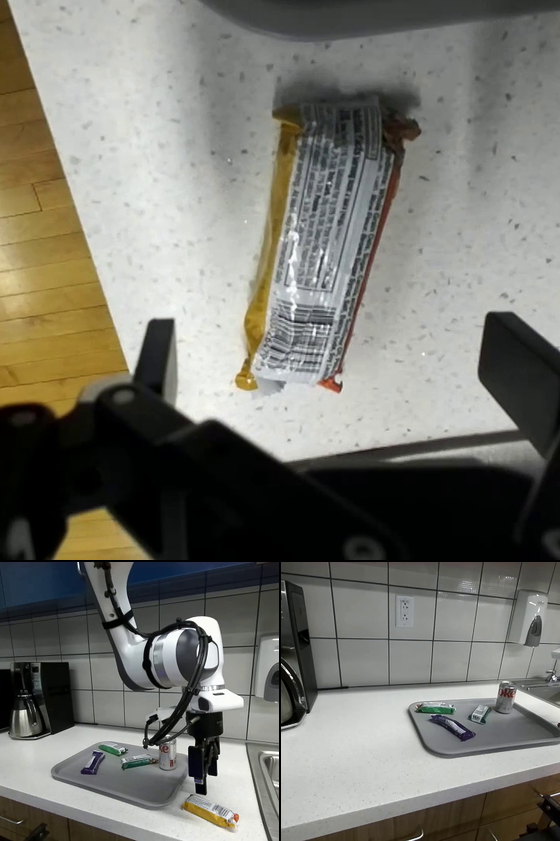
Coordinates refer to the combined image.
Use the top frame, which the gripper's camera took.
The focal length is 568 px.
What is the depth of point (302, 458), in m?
0.281
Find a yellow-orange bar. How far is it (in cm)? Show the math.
Location: (322, 249)
Edges: (309, 383), (350, 96)
Span in pixels = √((350 − 309)² + (383 − 96)²) = 290 px
True span ≈ 11.2 cm
Depth = focal length × true span / span in pixels = 568 × 11.2 / 290 = 21.9 cm
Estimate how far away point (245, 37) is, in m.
0.197
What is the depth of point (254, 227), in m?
0.228
